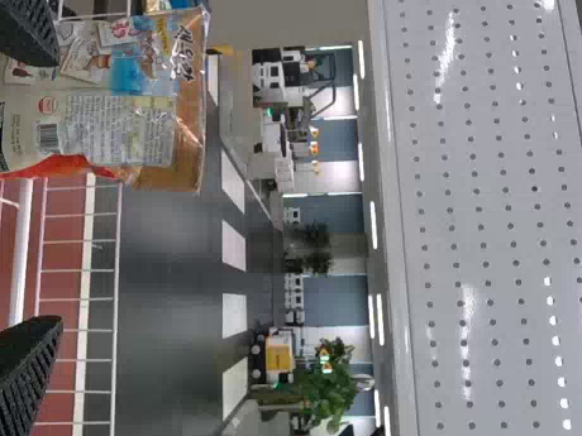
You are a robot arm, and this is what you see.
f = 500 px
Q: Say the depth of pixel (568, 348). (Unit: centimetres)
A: 42.8 cm.
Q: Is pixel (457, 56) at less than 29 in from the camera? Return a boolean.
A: True
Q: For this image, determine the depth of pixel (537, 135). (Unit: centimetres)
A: 46.0 cm.
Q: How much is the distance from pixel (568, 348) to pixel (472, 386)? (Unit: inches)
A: 3.4 in.
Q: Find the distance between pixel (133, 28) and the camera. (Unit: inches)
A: 16.0 in.
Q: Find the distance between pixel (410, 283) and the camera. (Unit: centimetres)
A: 43.3 cm.
